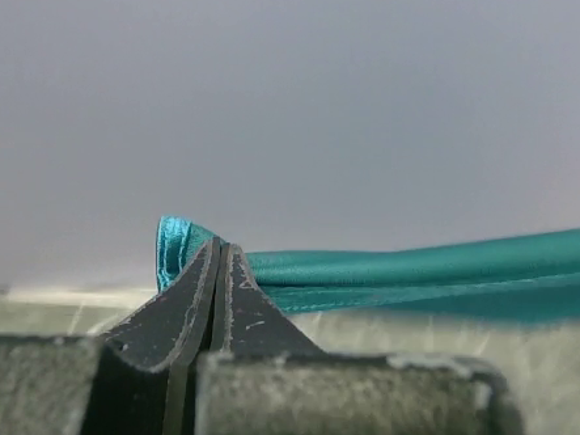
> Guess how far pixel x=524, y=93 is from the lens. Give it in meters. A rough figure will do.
roughly 0.54 m
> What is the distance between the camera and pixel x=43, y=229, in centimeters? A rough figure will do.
roughly 59 cm
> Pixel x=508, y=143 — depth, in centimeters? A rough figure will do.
roughly 58 cm
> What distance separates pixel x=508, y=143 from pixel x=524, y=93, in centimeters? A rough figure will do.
roughly 7 cm
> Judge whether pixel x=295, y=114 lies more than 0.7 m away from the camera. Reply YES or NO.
NO
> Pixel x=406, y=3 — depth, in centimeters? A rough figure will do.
roughly 45 cm
